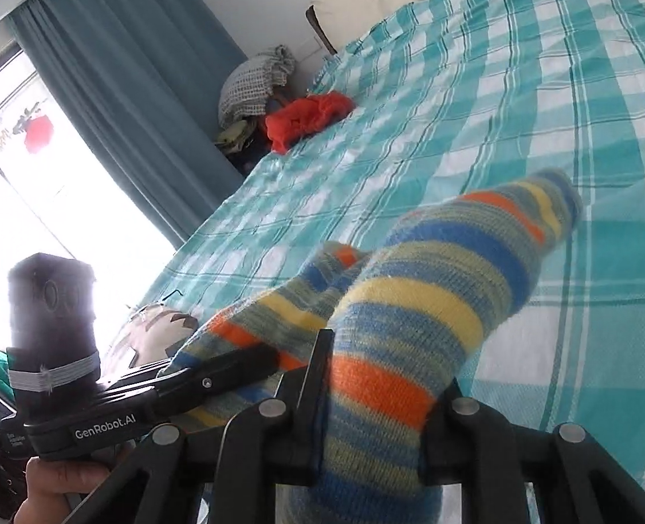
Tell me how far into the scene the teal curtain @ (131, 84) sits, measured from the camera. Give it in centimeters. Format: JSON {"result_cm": 168.1}
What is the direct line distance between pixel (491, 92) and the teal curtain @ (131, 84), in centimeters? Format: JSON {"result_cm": 195.7}
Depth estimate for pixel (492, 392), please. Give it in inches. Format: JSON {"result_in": 10.5}
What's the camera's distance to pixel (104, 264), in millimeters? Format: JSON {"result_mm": 1883}
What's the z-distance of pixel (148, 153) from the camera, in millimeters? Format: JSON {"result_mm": 1819}
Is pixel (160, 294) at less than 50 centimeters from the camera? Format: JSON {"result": false}
